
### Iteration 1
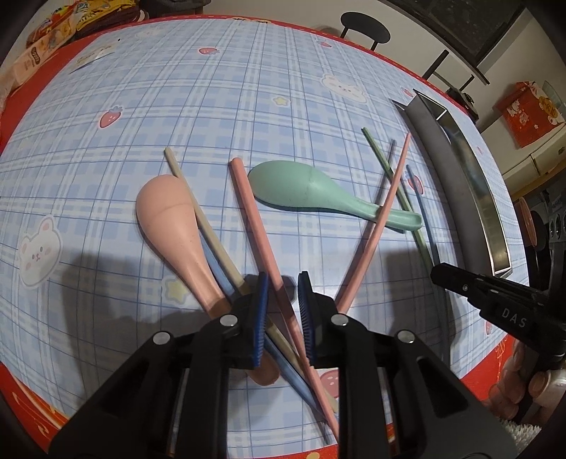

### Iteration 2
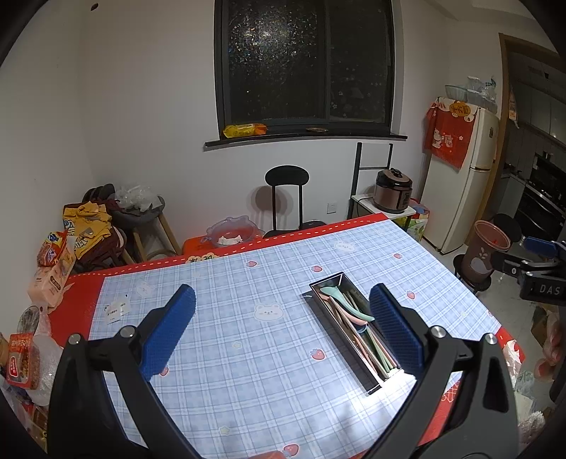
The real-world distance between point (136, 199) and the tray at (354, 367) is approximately 111 centimetres.
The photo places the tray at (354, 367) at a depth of 34 centimetres.
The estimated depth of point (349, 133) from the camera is 138 centimetres.
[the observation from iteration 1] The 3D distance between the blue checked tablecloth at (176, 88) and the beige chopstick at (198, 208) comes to 14 centimetres.
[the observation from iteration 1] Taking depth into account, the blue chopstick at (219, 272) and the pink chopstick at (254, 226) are 4 centimetres apart.
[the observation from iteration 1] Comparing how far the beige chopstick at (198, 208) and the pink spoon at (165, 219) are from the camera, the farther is the beige chopstick.
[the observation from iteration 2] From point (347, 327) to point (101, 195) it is 119 centimetres.
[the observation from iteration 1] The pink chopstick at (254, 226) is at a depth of 13 centimetres.
